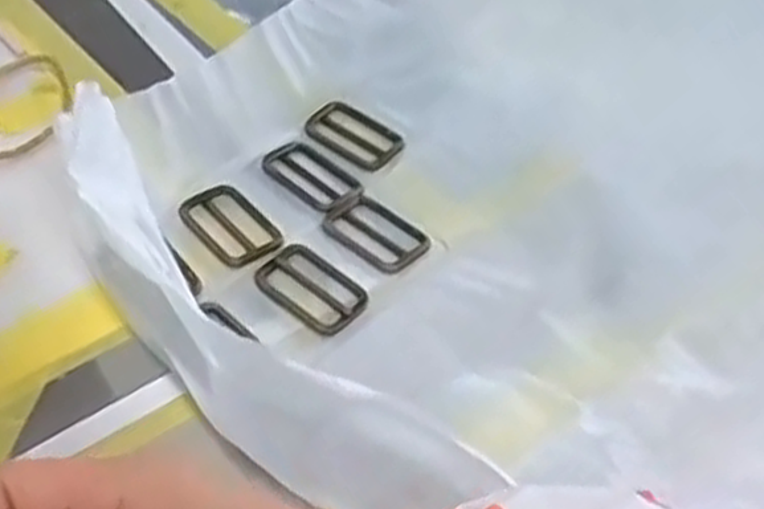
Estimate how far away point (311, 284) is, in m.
0.420
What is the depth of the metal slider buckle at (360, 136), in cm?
48.6
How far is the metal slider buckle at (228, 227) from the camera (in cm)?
44.0
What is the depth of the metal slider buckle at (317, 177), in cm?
46.8
